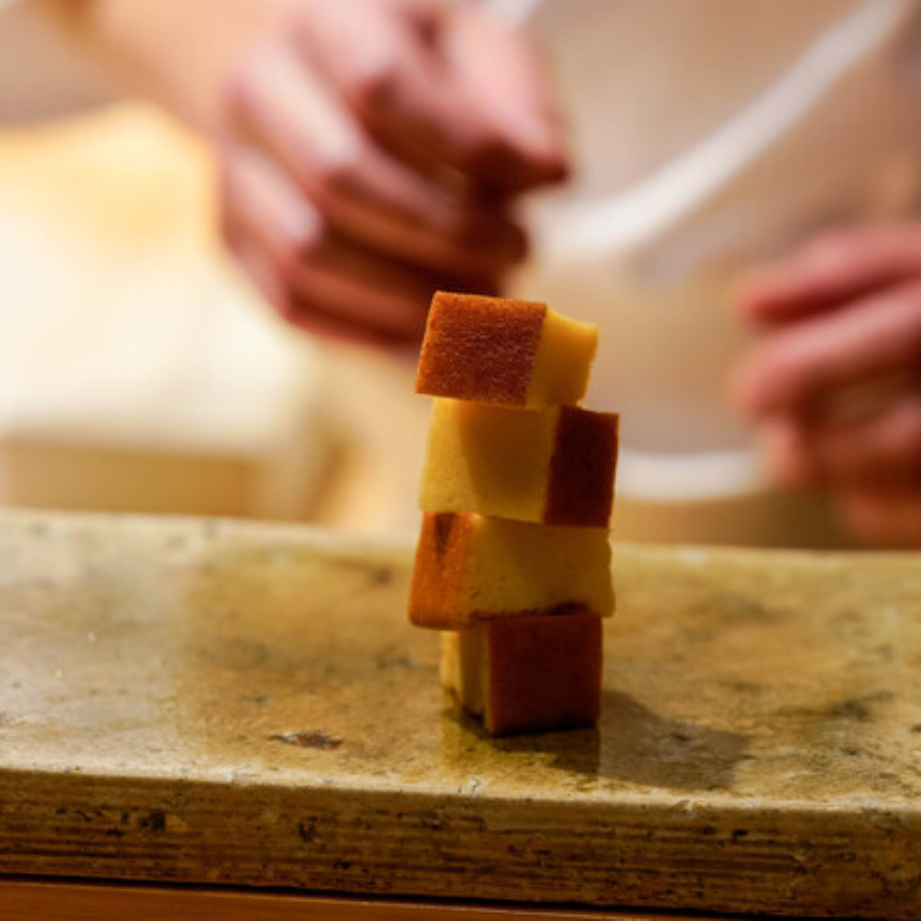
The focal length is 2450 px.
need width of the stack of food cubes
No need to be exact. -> 0.04 meters wide.
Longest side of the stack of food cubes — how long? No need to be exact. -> close to 0.09 meters
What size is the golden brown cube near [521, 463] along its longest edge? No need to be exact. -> It's 0.04 meters long.
